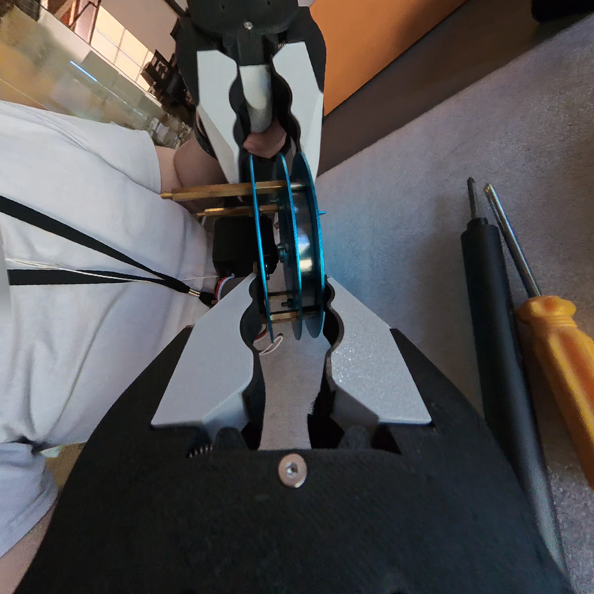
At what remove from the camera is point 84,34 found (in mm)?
4456

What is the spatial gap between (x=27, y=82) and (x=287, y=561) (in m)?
4.942

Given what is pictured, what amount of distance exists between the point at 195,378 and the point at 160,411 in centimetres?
1.2

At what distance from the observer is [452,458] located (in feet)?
0.182

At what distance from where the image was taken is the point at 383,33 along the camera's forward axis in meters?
0.235

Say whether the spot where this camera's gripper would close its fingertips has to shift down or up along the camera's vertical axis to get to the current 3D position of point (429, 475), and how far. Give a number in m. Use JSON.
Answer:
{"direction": "down", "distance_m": 0.049}

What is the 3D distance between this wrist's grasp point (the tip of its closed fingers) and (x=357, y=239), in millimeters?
79

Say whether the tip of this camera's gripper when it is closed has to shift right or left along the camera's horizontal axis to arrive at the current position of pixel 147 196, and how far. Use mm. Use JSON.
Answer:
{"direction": "left", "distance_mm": 208}

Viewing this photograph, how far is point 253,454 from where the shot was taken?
0.173ft

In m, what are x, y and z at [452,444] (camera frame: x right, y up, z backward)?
(0.036, -0.034, -0.058)

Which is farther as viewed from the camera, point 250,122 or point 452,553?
point 250,122

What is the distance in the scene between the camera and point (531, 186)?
0.133 m

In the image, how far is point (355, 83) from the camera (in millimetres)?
273

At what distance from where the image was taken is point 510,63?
0.544 feet

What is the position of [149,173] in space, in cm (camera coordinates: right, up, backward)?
(-22.0, 18.4, -37.1)

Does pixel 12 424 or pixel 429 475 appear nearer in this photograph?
pixel 429 475

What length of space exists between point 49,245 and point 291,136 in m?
0.274

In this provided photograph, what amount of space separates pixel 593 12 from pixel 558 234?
0.478 feet

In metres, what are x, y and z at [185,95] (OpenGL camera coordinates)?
(-1.940, 3.505, -4.334)

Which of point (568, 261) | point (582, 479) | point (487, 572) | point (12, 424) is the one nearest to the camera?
point (487, 572)

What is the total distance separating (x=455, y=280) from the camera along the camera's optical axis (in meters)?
0.142

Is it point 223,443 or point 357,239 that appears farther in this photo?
point 357,239

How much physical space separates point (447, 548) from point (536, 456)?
8.1 centimetres

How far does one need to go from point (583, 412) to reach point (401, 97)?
10.46 inches

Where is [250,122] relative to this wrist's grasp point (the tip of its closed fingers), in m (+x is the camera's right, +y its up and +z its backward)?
(-0.037, 0.133, -0.055)

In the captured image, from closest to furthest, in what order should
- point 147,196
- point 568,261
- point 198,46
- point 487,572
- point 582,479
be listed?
1. point 487,572
2. point 582,479
3. point 568,261
4. point 198,46
5. point 147,196

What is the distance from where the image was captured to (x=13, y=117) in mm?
268
